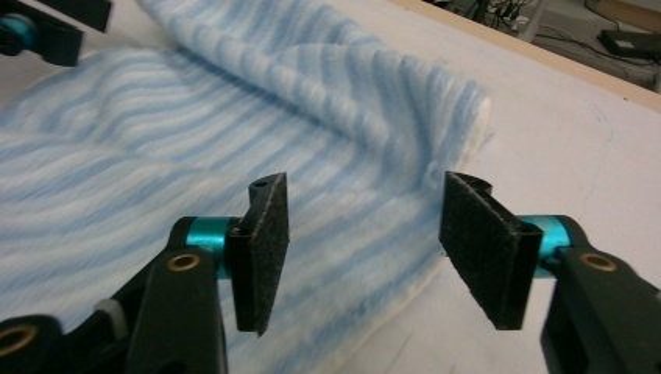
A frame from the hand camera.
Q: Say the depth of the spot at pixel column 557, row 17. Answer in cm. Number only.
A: 183.5
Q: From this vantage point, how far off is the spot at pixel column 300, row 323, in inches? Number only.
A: 5.5
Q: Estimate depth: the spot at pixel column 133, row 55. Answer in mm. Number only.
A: 236
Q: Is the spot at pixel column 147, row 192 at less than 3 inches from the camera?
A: No.
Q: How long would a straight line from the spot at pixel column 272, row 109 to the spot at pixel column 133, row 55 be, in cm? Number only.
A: 11.2
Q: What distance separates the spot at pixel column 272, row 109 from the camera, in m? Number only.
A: 0.216
